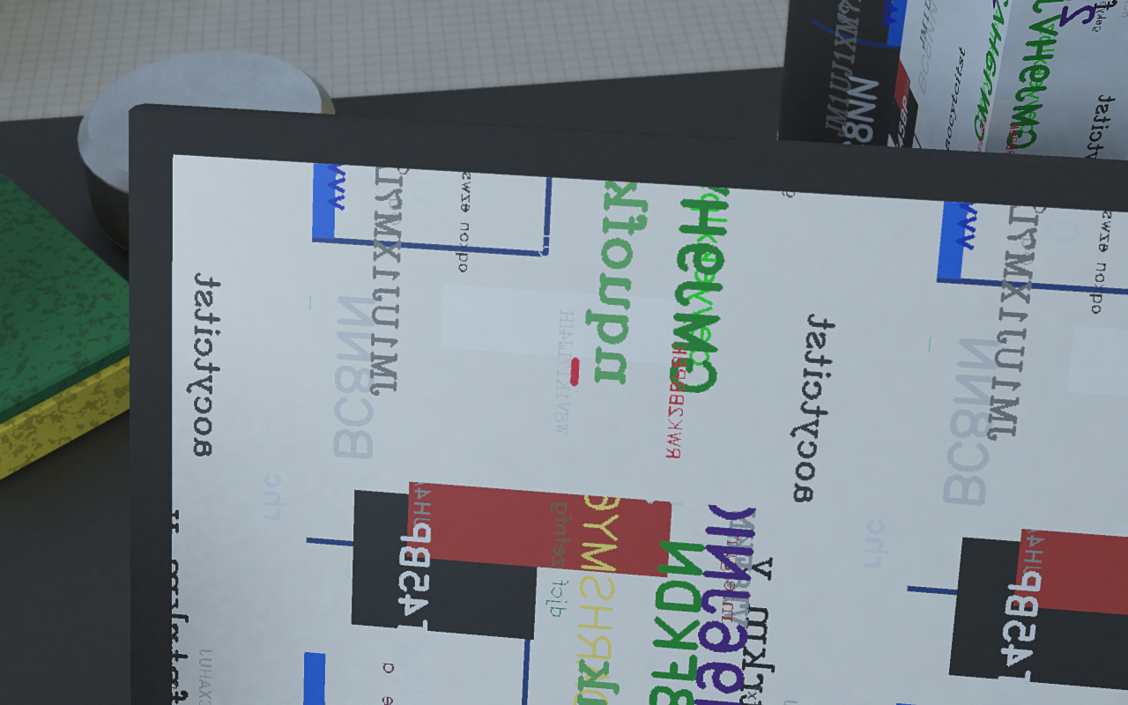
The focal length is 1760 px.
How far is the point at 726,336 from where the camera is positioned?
33.9 cm

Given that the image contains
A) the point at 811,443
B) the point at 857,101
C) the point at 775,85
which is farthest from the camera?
the point at 775,85

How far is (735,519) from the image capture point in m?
0.35

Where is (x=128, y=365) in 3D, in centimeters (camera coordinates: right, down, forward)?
(-12.9, 0.4, 52.0)

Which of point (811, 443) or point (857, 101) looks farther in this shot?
point (857, 101)

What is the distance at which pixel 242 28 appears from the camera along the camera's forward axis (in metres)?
1.98

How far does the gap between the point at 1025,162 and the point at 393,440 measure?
0.13 meters

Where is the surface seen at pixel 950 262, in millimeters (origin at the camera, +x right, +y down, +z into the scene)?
(73, -17, 332)

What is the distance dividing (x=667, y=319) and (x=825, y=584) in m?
0.06

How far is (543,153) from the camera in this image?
33.6cm

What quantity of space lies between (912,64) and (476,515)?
175mm

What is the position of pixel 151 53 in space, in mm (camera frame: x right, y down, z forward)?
(-456, -331, 1947)

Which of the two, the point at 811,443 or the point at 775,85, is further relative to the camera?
the point at 775,85

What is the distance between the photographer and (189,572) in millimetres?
361

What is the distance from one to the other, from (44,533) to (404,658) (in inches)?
6.95

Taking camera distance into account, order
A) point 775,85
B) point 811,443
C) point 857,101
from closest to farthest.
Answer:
1. point 811,443
2. point 857,101
3. point 775,85

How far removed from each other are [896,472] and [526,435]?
72 millimetres

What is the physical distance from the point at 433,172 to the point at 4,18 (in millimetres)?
1809

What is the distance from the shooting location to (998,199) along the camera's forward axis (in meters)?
0.33

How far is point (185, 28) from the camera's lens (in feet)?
6.51

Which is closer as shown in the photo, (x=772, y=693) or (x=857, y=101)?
(x=772, y=693)

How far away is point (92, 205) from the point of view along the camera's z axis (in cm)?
59.3

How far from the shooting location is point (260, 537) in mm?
358
